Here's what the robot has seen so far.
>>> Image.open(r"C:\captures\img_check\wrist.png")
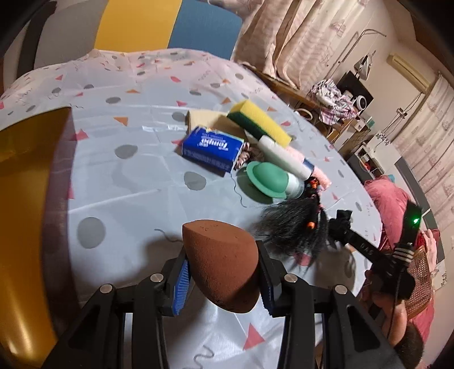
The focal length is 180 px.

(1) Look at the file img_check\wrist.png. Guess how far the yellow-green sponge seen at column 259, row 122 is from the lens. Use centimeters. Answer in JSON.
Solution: {"estimate_cm": 24.2}
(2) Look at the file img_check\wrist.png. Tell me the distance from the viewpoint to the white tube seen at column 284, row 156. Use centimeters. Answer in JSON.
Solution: {"estimate_cm": 24.9}
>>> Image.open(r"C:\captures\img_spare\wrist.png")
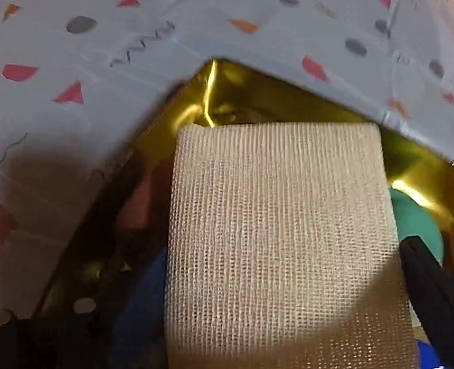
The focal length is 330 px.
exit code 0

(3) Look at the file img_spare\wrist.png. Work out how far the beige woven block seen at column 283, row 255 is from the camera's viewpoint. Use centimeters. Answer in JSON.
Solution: {"estimate_cm": 10.3}
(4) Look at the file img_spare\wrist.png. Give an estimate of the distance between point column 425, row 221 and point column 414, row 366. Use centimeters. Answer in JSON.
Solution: {"estimate_cm": 11.4}
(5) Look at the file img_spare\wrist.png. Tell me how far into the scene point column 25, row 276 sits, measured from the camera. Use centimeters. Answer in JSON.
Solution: {"estimate_cm": 15.8}
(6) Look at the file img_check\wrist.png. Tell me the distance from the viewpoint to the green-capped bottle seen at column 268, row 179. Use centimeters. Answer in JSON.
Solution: {"estimate_cm": 22.9}
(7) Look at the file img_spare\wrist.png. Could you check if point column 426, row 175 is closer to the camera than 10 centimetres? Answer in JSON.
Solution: {"estimate": false}
